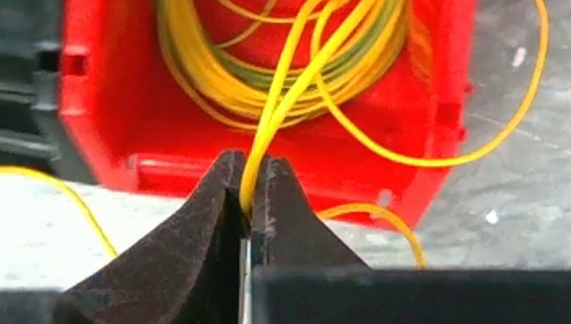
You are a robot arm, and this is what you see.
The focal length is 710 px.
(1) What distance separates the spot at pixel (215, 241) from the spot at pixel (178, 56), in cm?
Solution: 18.4 centimetres
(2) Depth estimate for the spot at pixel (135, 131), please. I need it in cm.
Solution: 26.2 centimetres
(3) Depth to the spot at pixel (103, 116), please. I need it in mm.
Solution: 226 millimetres
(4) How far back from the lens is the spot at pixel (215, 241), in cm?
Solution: 9.6 centimetres
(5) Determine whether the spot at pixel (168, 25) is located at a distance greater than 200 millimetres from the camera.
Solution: yes
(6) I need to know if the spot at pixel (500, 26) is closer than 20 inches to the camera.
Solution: yes
